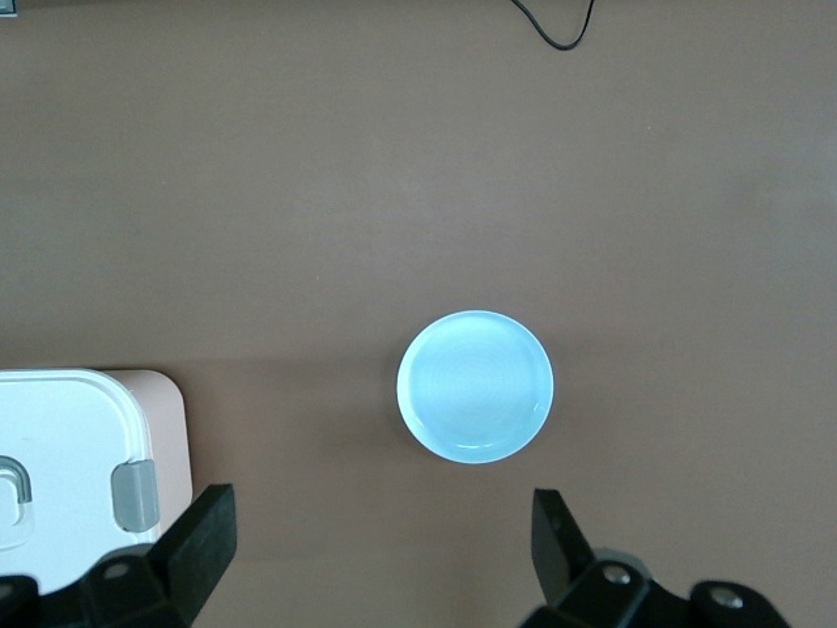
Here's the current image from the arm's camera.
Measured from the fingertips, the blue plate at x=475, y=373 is 45 centimetres away.
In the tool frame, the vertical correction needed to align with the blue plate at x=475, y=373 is 6 centimetres down.
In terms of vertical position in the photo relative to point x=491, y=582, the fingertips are further up.
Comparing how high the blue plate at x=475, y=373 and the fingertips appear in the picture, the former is higher.
